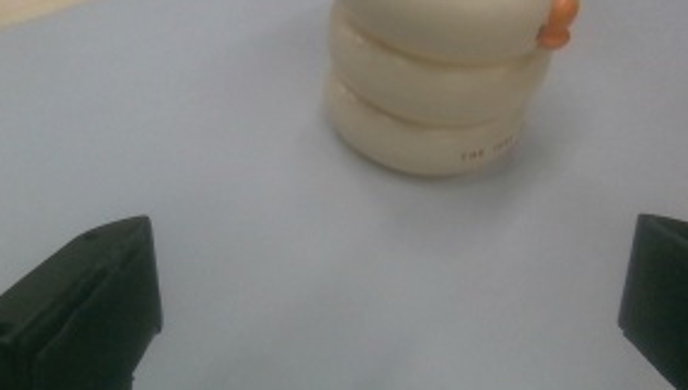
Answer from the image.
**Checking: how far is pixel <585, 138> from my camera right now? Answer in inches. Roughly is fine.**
I'd estimate 11 in.

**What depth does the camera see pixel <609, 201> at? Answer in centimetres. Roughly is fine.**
Around 25 cm.

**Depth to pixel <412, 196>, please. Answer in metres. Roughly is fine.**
I'd say 0.25 m.

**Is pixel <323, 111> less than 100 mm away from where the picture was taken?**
Nope

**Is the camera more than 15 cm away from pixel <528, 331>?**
Yep

